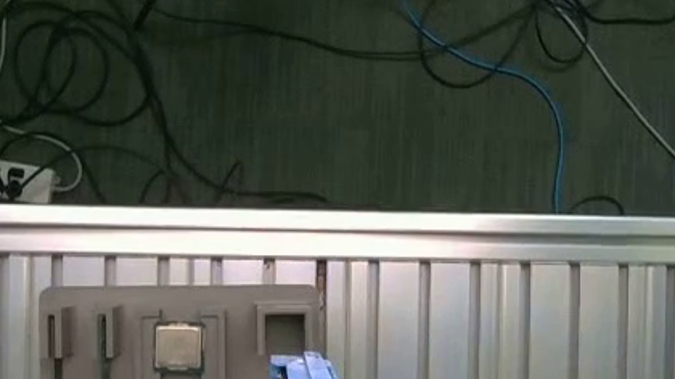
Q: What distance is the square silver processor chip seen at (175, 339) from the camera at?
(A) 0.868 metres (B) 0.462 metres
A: (B) 0.462 metres
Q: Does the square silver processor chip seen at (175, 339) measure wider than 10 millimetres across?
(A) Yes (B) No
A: (A) Yes
